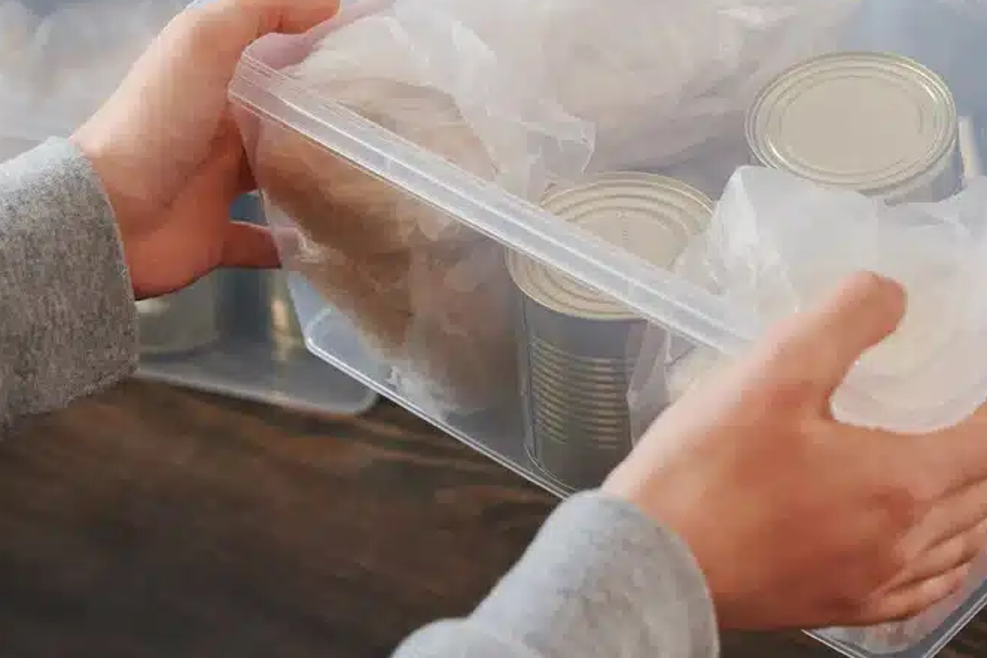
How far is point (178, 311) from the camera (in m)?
1.041
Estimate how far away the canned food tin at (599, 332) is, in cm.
78.9
